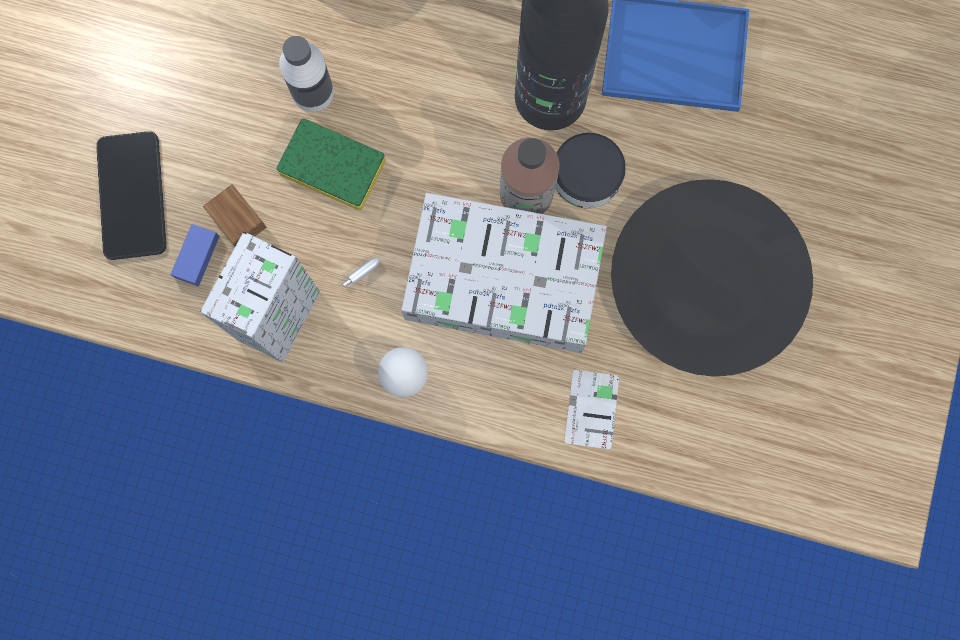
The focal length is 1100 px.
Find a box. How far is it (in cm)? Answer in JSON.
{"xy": [504, 272], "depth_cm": 123.3}
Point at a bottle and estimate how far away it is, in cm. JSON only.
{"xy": [306, 74], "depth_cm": 123.6}
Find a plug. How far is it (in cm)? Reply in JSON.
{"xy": [362, 271], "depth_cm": 128.1}
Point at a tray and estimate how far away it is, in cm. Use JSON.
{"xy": [676, 53], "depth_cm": 134.0}
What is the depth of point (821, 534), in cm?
123.7
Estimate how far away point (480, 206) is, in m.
1.247
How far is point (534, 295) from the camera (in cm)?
122.8
